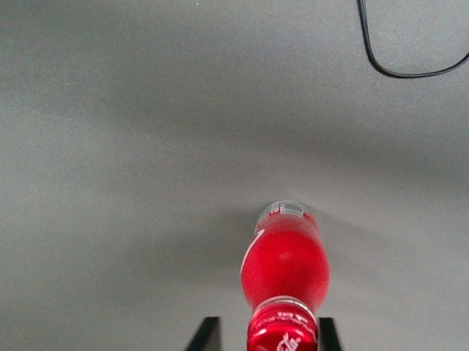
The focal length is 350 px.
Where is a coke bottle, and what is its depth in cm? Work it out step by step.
Pixel: (284, 270)
Edge pixels: (244, 292), (326, 292)
Size in the image = 326 - 244 = 82 px
True size: about 4.2 cm
Depth = focal length * true size / size in the image = 350 * 4.2 / 82 = 17.9 cm
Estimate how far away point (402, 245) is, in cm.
30.2
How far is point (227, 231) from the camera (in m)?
0.299
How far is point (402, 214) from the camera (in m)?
0.296
